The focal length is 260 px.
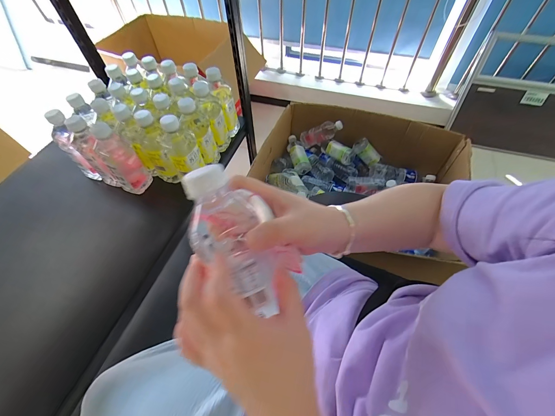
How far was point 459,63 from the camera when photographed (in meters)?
1.404

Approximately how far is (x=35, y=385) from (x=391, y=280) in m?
0.719

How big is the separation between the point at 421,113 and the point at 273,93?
86.2cm

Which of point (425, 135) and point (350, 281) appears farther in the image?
point (425, 135)

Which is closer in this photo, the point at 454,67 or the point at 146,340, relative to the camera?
the point at 146,340

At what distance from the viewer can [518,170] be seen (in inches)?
52.91

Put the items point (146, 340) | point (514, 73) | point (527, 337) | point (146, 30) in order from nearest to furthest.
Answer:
point (527, 337), point (146, 340), point (514, 73), point (146, 30)

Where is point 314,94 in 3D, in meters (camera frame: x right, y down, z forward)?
(0.223, -0.680, 1.538)

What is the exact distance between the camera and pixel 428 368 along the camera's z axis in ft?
0.615

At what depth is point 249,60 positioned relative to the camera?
1.476 m

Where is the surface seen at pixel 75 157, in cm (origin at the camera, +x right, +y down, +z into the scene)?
(-44.0, -11.0, 56.1)

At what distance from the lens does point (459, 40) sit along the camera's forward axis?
1284 mm

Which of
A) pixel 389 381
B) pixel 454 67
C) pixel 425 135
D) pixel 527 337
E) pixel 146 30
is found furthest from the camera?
pixel 146 30

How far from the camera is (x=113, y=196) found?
2.036ft

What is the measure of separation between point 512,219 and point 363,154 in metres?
0.782

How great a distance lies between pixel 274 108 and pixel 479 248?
1.606 metres

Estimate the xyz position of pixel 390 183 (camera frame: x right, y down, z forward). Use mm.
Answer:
(389, -83, 882)

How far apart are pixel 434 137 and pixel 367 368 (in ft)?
2.749

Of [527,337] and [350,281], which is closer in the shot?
[527,337]

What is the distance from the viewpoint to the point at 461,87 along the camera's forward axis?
1387 millimetres

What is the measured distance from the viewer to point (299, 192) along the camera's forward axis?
87.1cm

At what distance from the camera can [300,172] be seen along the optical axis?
1005mm

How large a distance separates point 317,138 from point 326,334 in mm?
811
